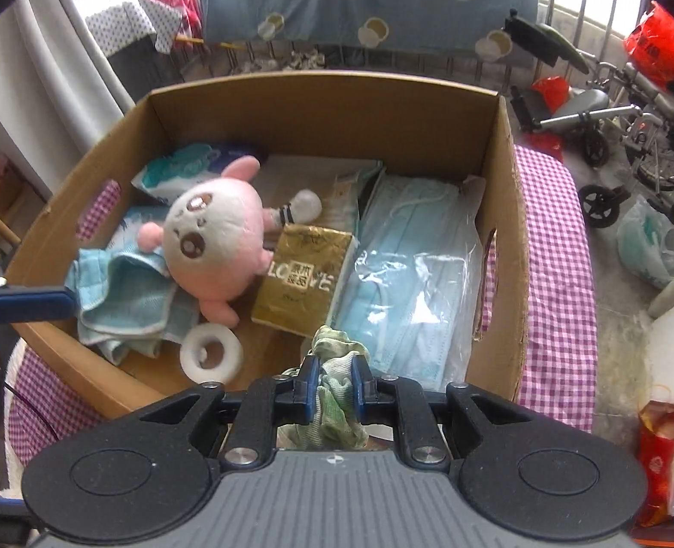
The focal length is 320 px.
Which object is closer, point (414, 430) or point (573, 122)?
point (414, 430)

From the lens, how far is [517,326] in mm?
110

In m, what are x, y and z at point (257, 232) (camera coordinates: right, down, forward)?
(-0.057, -0.029, 0.223)

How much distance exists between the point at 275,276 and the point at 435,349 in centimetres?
11.2

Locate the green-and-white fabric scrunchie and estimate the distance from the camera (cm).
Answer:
(335, 397), 13.7 cm

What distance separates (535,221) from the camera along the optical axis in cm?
26.9

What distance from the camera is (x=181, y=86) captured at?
0.263 metres

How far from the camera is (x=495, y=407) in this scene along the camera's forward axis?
0.081m

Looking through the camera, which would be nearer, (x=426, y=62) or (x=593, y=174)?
(x=593, y=174)

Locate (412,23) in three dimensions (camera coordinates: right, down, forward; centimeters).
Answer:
(33.8, -113.3, 108.9)

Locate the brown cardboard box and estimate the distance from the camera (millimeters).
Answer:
(505,199), 164 millimeters

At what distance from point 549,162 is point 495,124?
179 millimetres

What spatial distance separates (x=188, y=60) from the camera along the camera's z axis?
147.8cm

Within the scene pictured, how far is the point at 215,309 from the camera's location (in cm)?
22.2

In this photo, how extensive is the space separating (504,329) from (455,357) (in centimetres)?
6.0

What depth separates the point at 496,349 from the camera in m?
0.127

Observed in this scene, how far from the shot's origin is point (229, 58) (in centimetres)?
154.8

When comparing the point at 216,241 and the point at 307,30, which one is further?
the point at 307,30
